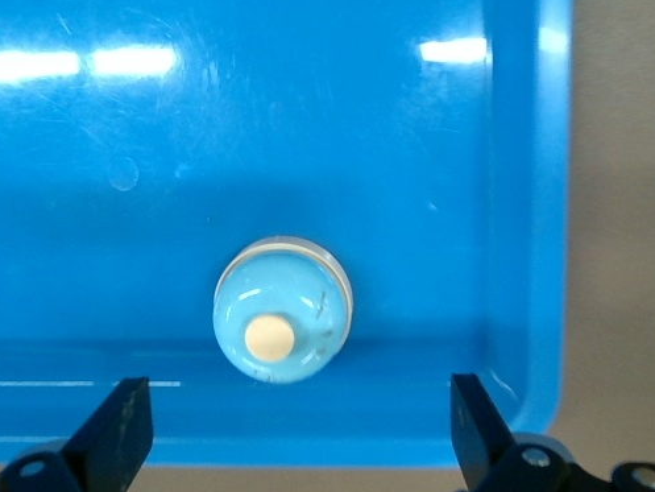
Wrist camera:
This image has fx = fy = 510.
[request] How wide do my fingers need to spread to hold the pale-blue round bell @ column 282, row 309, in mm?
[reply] 61 millimeters
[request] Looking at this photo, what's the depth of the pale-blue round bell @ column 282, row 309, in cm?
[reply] 21.2 centimeters
